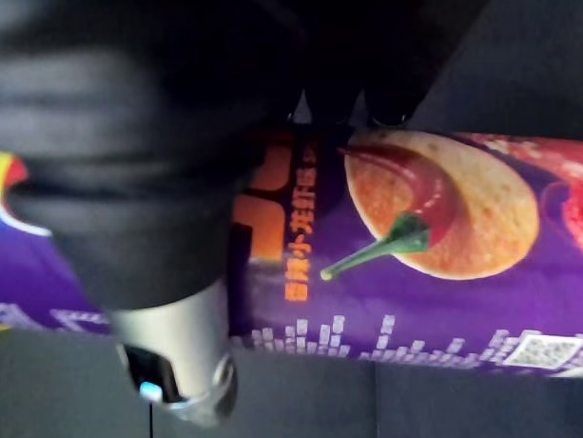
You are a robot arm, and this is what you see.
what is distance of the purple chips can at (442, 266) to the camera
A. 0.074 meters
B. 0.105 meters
A
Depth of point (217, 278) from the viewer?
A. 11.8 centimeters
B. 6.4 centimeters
B
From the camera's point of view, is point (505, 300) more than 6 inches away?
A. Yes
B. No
B
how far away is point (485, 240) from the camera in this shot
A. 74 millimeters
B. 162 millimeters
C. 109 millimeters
A
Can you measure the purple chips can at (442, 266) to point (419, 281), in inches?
0.3 inches
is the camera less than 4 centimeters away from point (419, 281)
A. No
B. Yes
A
